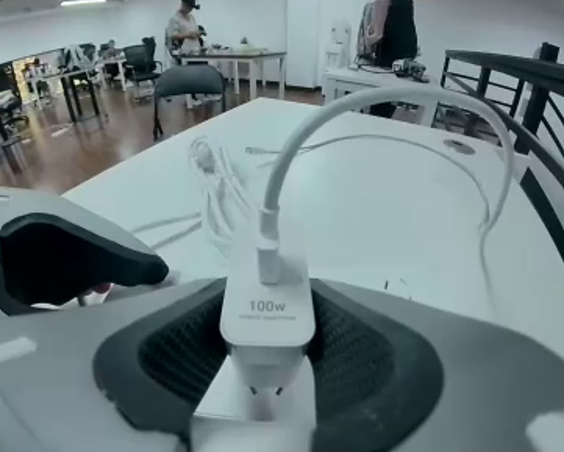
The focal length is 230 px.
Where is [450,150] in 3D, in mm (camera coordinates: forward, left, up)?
(370, -316, 123)

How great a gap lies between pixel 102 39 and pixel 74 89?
300.5 centimetres

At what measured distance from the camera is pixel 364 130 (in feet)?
1.416

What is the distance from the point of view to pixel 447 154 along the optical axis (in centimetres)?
36.2

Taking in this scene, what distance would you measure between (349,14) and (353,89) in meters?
2.829

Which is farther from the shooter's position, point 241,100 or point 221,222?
point 241,100

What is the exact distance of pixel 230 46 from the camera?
335.6 cm

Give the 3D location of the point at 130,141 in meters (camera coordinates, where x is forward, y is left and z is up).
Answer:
(2.246, 1.723, 0.877)

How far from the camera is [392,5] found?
1.027 meters

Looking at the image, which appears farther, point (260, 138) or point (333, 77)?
point (333, 77)

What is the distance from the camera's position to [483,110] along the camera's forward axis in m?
0.070

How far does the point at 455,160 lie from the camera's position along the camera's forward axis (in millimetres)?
346

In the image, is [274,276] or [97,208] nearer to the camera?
[274,276]

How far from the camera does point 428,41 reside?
2.223 metres

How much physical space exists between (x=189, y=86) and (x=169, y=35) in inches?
81.42

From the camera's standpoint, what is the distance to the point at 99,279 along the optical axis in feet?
0.442

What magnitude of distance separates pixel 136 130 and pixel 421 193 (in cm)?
315.9
